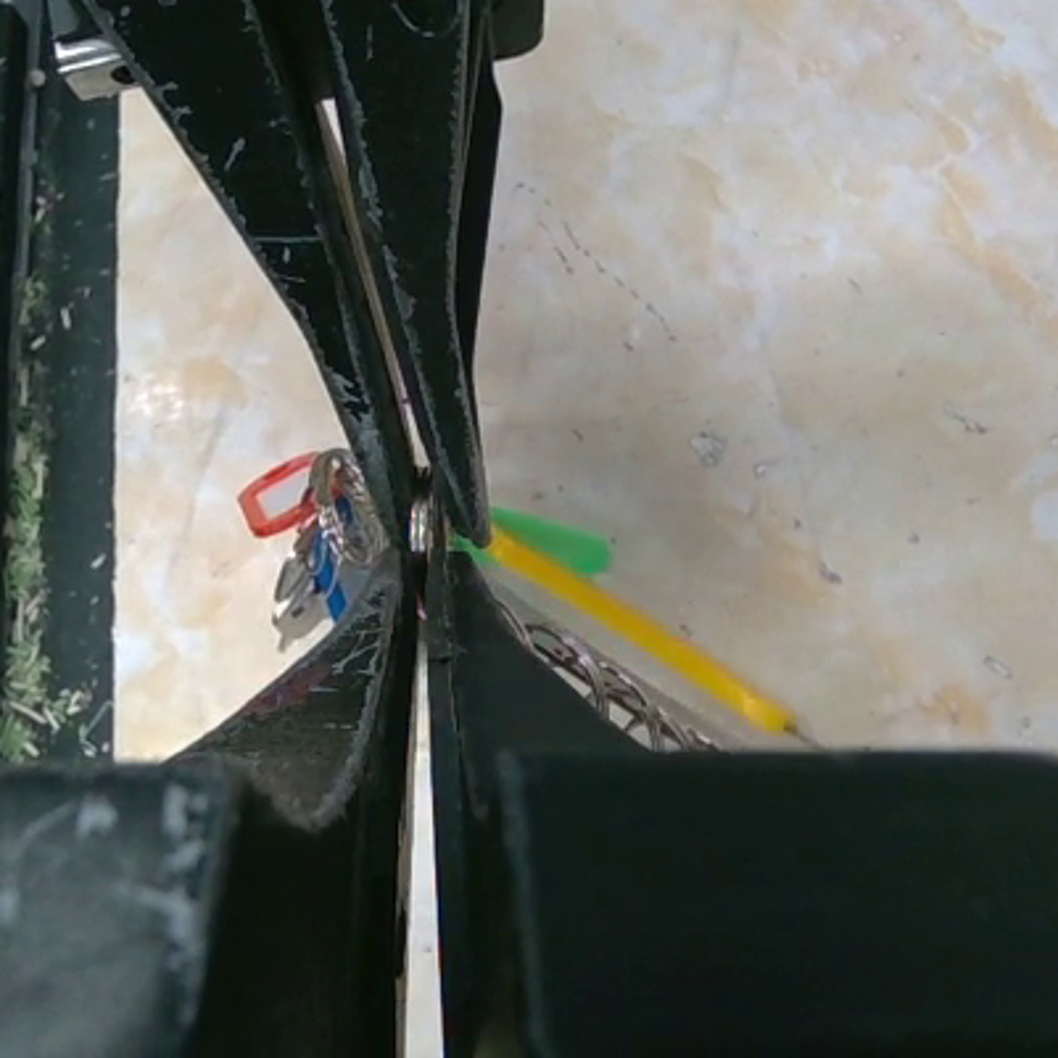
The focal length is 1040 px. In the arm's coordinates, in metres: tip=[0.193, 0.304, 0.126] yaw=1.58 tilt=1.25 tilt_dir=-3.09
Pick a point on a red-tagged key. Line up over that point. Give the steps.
Red-tagged key: at (286, 492)
Going straight down, the gripper lands at: (502, 685)
Error right in the picture ≈ -0.059 m
Error up in the picture ≈ 0.053 m
Picture right, in the arm's axes = (cos(yaw), sin(yaw)) = (cos(1.58), sin(1.58)) = (-0.009, 1.000)
Picture up, in the arm's axes = (-sin(yaw), cos(yaw)) = (-1.000, -0.009)
Move = error right × picture right + error up × picture up = -0.059 × (-0.009, 1.000) + 0.053 × (-1.000, -0.009) = (-0.052, -0.059) m
New position = tip + move = (0.193, 0.304) + (-0.052, -0.059) = (0.141, 0.245) m
Distance to move = √((-0.052)² + (-0.059)²) = 0.079 m
Lined up before the move (within 0.02 m)? 0.079 ≥ 0.02, so no
